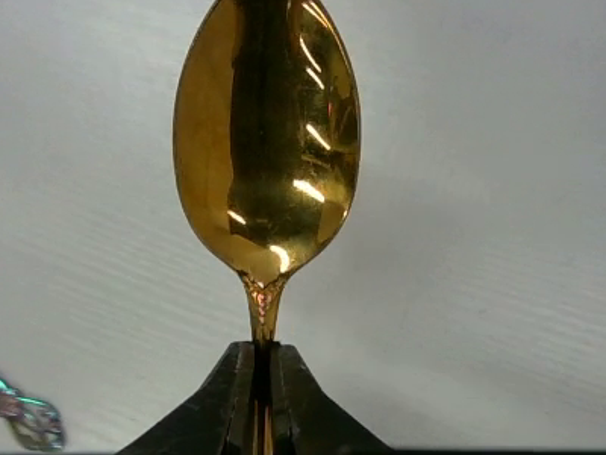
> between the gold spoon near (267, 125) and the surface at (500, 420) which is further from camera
the surface at (500, 420)
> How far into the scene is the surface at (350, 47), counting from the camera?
around 7.9 in
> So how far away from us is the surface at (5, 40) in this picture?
around 8.2 in
